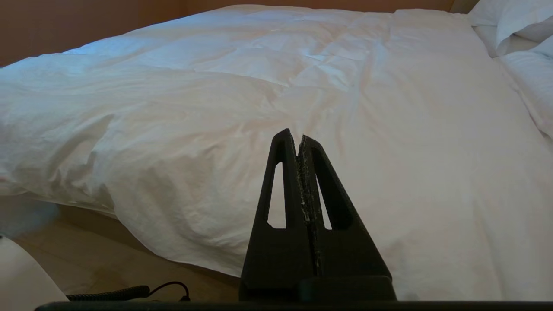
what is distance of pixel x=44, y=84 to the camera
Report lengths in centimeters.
about 81.2 centimeters
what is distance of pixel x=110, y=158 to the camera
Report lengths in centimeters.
about 58.5 centimeters
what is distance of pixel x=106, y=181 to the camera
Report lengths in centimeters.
about 58.8 centimeters
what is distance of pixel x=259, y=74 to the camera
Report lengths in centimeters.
about 86.1 centimeters
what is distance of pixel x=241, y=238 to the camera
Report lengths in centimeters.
about 50.6 centimeters
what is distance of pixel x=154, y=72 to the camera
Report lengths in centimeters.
about 85.2 centimeters
